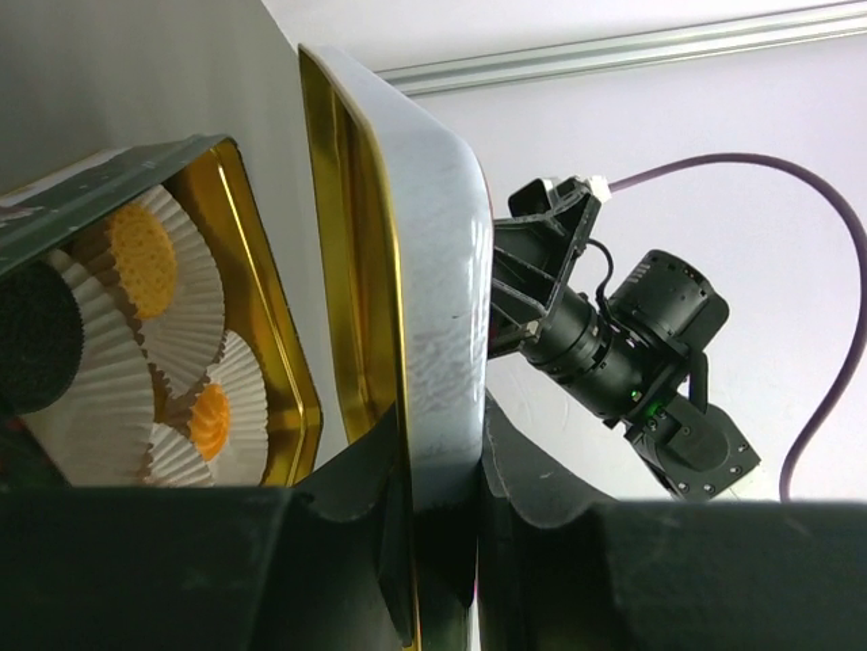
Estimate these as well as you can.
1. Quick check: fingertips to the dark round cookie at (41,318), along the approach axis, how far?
I'd say 2.1 cm.
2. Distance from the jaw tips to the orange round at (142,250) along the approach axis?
8.1 cm in the pointing direction.
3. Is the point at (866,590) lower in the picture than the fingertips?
Yes.
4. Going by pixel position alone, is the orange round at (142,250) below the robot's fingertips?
No.
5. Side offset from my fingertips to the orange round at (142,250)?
Something like 12.5 cm to the left.
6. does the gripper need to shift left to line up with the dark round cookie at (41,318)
Yes
